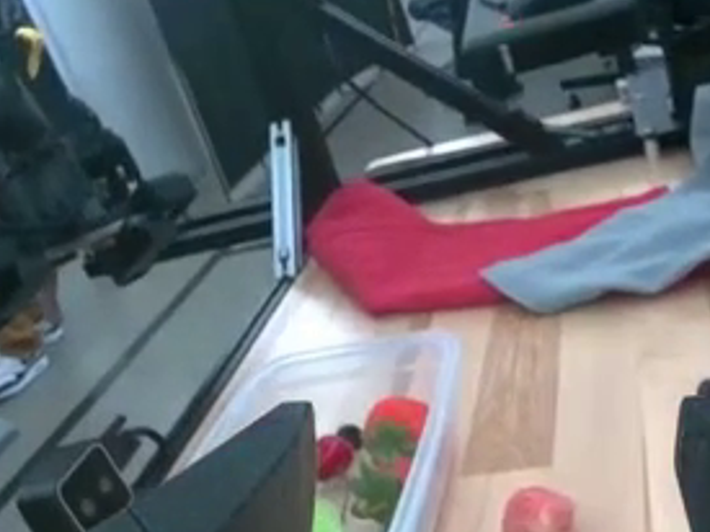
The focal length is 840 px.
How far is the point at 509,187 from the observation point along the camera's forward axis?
2.459 ft

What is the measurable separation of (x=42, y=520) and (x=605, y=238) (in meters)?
0.381

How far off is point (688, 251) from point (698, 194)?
0.095m

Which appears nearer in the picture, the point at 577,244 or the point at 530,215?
the point at 577,244

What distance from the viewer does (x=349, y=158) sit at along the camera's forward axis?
0.876 metres

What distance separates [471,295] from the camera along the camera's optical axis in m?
0.564

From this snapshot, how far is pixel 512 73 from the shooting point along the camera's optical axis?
3.565 ft

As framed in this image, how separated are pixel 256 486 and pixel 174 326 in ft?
10.429

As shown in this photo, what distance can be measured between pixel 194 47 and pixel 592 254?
3589 millimetres

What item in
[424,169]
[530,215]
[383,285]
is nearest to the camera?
[383,285]

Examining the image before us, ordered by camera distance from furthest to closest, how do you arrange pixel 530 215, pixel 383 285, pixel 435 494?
pixel 530 215 → pixel 383 285 → pixel 435 494

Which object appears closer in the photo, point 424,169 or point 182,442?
point 182,442

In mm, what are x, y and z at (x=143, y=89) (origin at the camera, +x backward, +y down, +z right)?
(-4339, -888, -1053)

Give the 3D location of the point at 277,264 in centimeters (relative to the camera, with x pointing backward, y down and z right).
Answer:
(-73.9, -0.1, -6.5)

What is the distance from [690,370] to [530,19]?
0.765 m

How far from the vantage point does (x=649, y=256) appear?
0.513 m

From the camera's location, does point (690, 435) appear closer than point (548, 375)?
Yes

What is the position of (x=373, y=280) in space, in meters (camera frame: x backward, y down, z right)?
(-0.626, 0.011, 0.015)

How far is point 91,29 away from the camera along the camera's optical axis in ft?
13.693

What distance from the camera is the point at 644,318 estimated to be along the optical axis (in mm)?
478

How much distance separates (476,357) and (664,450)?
0.490 feet

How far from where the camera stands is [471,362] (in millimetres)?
499

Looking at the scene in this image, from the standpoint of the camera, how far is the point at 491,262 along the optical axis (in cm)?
59.4
